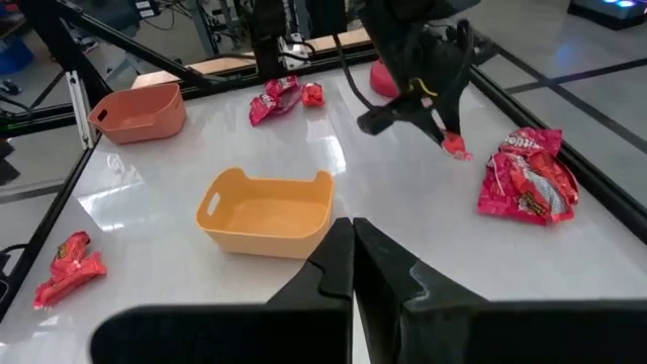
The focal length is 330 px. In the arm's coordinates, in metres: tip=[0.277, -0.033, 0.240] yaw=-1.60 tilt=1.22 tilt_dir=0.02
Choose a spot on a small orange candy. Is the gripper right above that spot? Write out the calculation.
Small orange candy: pixel (456, 149)
Where the gripper would land: below the picture
Error right in the picture ≈ 0.136 m
Error up in the picture ≈ 0.272 m
Picture right, in the arm's axes = (cos(yaw), sin(yaw)) = (cos(-1.60), sin(-1.60)) = (-0.029, -1.000)
Picture up, in the arm's axes = (-sin(yaw), cos(yaw)) = (1.000, -0.029)
Move = error right · picture right + error up · picture up = 0.136 · (-0.029, -1.000) + 0.272 · (1.000, -0.029) = (0.268, -0.144) m
Goal = tip + move = (0.277, -0.033) + (0.268, -0.144) = (0.545, -0.177) m
Length of the move = √(0.268² + (-0.144)²) = 0.304 m
Lined up (within 0.02 m)? 0.304 ≥ 0.02, so no
